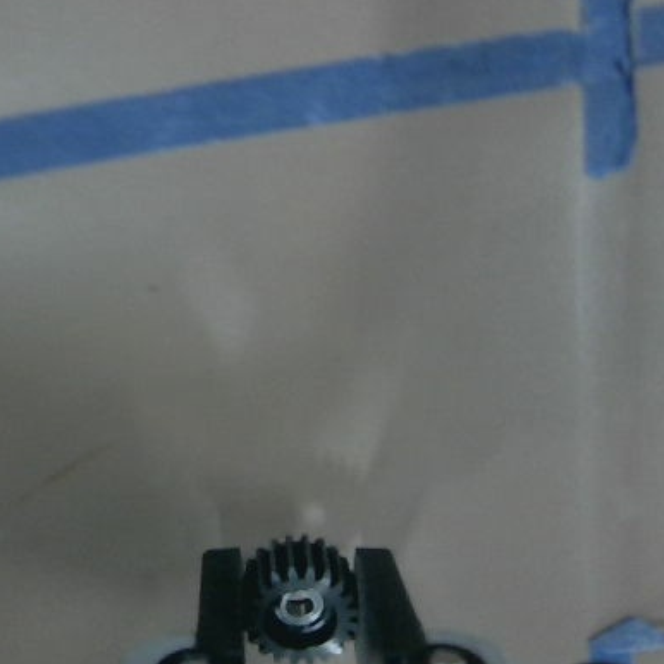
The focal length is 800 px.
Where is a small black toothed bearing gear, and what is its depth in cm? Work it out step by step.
Pixel: (296, 584)
Edge pixels: (301, 539), (301, 661)
Span in pixels = 661 - 539 = 122 px
Actual span ≈ 2.2 cm
Distance from the camera = focal length * actual span / span in pixels = 800 * 2.2 / 122 = 14.4 cm
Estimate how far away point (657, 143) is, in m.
0.15
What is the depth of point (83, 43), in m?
0.13
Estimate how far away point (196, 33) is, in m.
0.14
